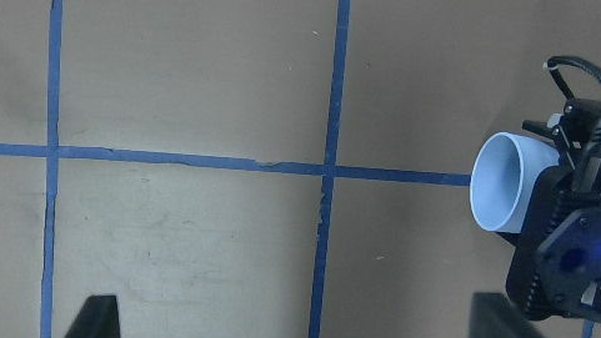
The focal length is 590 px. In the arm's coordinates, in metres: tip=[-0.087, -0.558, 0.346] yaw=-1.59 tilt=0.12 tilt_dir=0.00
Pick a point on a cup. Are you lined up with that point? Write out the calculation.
Cup: at (509, 164)
Going straight down, the gripper lands at: (275, 176)
Error right in the picture ≈ 0.189 m
Error up in the picture ≈ 0.012 m
Picture right, in the arm's axes = (cos(yaw), sin(yaw)) = (cos(-1.59), sin(-1.59)) = (-0.019, -1.000)
Picture up, in the arm's axes = (-sin(yaw), cos(yaw)) = (1.000, -0.019)
Move = error right × picture right + error up × picture up = 0.189 × (-0.019, -1.000) + 0.012 × (1.000, -0.019) = (0.008, -0.189) m
New position = tip + move = (-0.087, -0.558) + (0.008, -0.189) = (-0.079, -0.747) m
Distance to move = √(0.008² + (-0.189)²) = 0.189 m
Lined up (within 0.02 m)? 0.189 ≥ 0.02, so no
